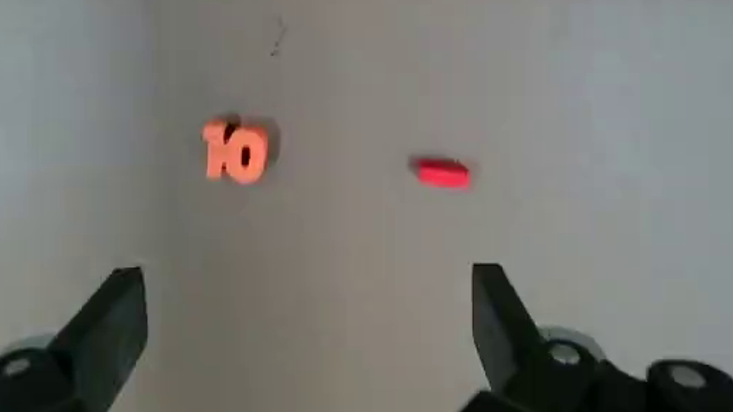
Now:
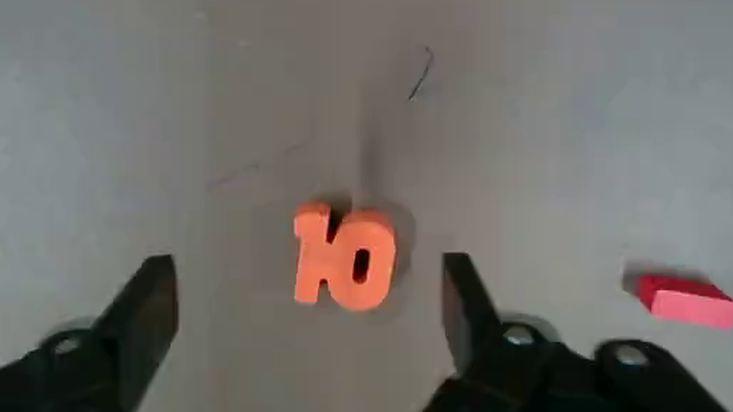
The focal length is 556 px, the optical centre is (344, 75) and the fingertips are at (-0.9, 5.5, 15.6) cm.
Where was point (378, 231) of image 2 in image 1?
[254, 136]
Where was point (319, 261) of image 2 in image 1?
[220, 154]
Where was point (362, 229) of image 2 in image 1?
[245, 135]
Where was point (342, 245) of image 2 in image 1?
[233, 145]
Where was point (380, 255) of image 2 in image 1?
[256, 150]
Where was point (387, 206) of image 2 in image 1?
[262, 120]
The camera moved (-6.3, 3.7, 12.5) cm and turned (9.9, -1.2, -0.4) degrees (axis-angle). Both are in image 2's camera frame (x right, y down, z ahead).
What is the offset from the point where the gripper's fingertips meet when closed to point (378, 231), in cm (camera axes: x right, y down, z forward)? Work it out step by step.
In image 1: (254, 136)
Lens distortion: small
Corrected for the turn = (254, 136) rotated by (-9.9, 1.2, 0.4) degrees = (262, 235)
Shift in x = 262 - 378 = -116 px
Pixels from centre = 262 - 344 = -82 px
Depth = (focal length * move right - pixels from centre * move ahead) / shift = (556 * (-6.3) - (-82) * 12.5) / (-116) = (-3502.8 - (-1025)) / (-116) = -2477.8 / (-116) = 21.4 cm
Right of the camera = (x - centre x) * depth / focal length = (378 - 344) * 21.4 / 556 = 1.3 cm
Down from the camera = (y - centre y) * depth / focal length = (231 - 75) * 21.4 / 556 = 6.0 cm
From the fingertips = (right, down, depth) - fingertips = (1.3, 6.0, 21.4) - (-0.9, 5.5, 15.6) = (2.2, 0.5, 5.8) cm
Between the fingers? no
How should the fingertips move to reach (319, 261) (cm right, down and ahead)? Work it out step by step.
In image 1: (220, 154)
Lens distortion: small
Corrected for the turn = (220, 154) rotated by (-9.9, 1.2, 0.4) degrees = (227, 254)
Shift in x = 227 - 319 = -92 px
Pixels from centre = 227 - 344 = -117 px
Depth = (focal length * move right - pixels from centre * move ahead) / shift = (556 * (-6.3) - (-117) * 12.5) / (-92) = (-3502.8 - (-1462.5)) / (-92) = -2040.3 / (-92) = 22.2 cm
Right of the camera = (x - centre x) * depth / focal length = (319 - 344) * 22.2 / 556 = -1.0 cm
Down from the camera = (y - centre y) * depth / focal length = (261 - 75) * 22.2 / 556 = 7.4 cm
From the fingertips = (right, down, depth) - fingertips = (-1.0, 7.4, 22.2) - (-0.9, 5.5, 15.6) = (-0.1, 1.9, 6.6) cm
Between the fingers? no
